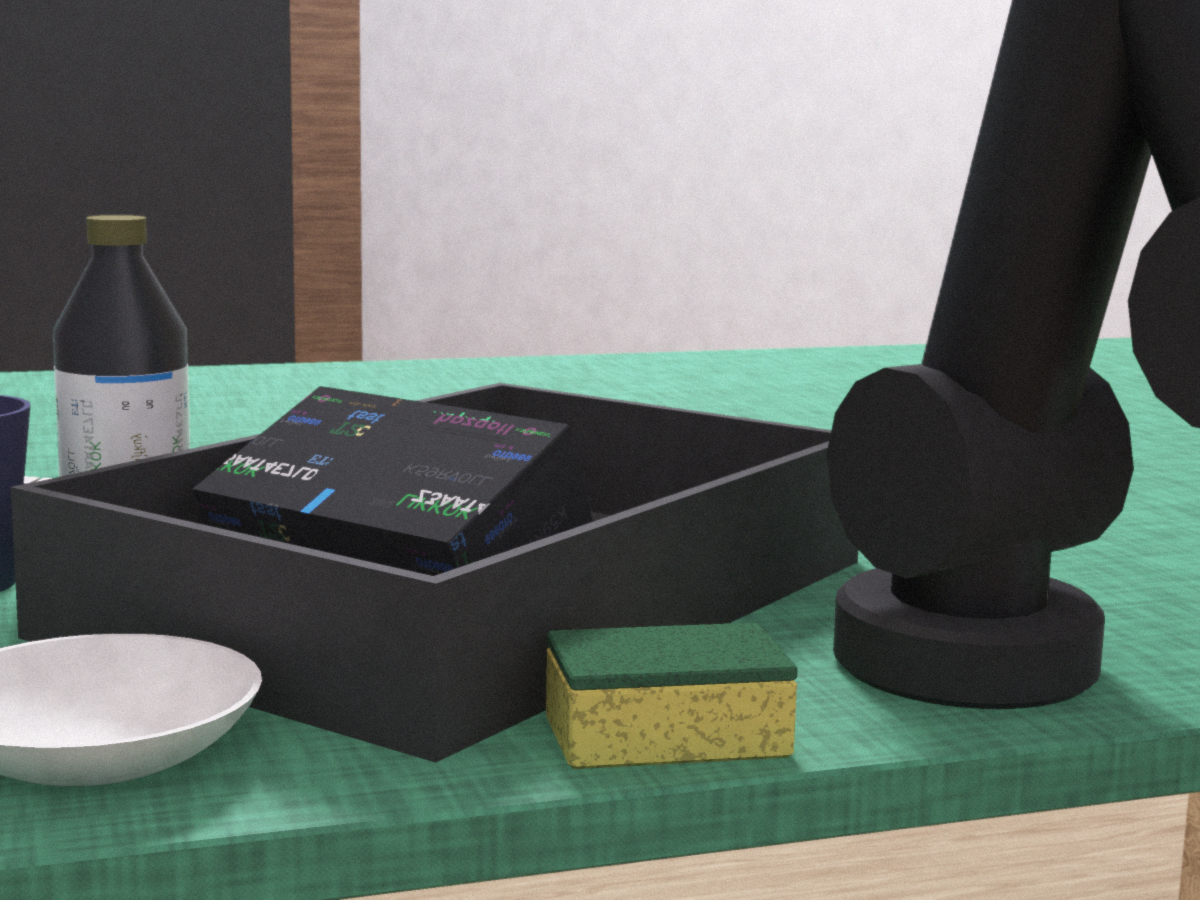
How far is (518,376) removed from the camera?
161.9 cm

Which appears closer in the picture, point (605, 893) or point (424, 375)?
point (424, 375)

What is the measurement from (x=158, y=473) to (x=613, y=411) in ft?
0.986

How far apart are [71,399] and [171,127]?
1.527 m

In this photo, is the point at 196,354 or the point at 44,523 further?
the point at 196,354

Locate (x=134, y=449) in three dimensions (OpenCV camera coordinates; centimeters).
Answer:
(-24.1, 0.0, 92.5)

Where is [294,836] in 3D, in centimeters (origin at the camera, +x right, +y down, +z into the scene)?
(-11.2, 14.1, 65.2)

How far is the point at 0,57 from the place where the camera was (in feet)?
7.488

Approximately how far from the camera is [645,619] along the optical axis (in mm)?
839

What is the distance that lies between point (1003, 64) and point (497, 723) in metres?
0.348

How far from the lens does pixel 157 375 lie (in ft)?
3.034

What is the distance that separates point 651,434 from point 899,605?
29.2 centimetres

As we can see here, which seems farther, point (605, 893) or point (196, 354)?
point (196, 354)

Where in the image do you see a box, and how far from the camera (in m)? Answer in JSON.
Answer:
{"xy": [399, 482], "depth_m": 0.851}

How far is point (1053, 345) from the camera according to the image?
2.517 feet

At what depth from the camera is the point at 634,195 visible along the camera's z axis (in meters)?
4.403

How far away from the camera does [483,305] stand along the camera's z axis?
4.730m

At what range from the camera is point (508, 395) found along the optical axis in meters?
1.142
